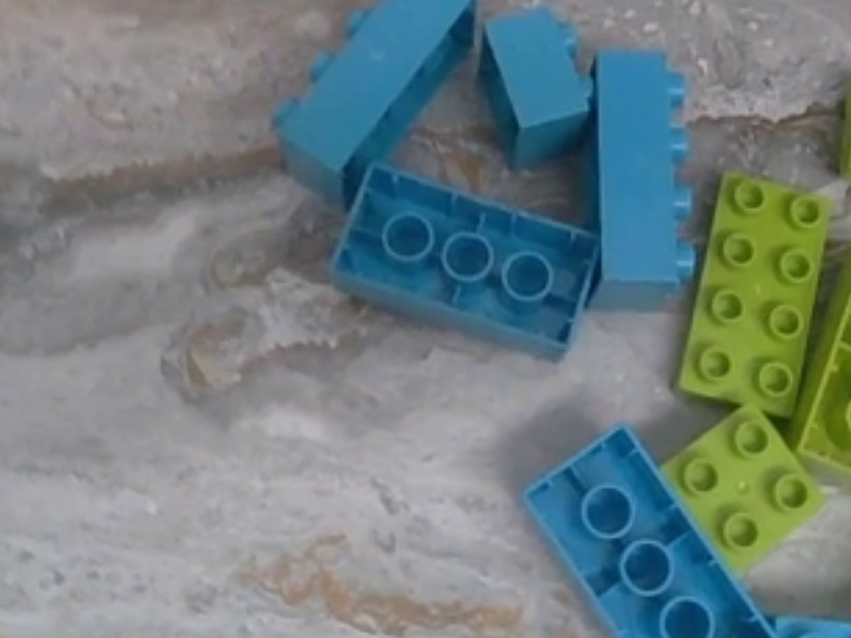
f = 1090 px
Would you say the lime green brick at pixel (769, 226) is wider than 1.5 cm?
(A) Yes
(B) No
(A) Yes
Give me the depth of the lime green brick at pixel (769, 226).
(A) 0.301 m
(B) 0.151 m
(A) 0.301 m
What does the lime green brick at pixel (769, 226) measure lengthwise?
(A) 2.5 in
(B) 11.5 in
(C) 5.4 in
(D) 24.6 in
(A) 2.5 in
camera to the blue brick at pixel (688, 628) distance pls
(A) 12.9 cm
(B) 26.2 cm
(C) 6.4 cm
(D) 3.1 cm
(B) 26.2 cm
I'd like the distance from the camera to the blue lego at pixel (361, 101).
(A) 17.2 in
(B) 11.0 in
(B) 11.0 in
